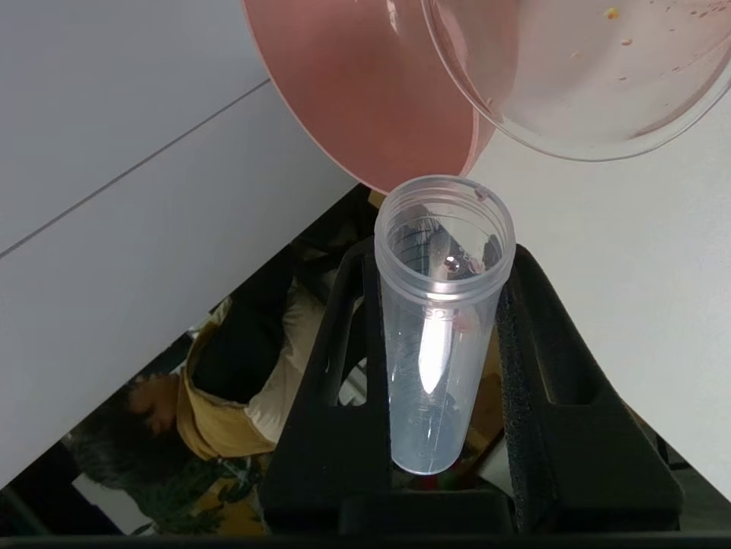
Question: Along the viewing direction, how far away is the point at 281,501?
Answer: 2.6 in

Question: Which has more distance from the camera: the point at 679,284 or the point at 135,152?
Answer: the point at 135,152

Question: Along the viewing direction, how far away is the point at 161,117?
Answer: 14.6 in

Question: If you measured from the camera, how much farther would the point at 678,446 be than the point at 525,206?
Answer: 2.1 in

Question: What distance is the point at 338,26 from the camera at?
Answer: 11.1 in

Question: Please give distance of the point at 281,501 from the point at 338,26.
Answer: 10.9 in

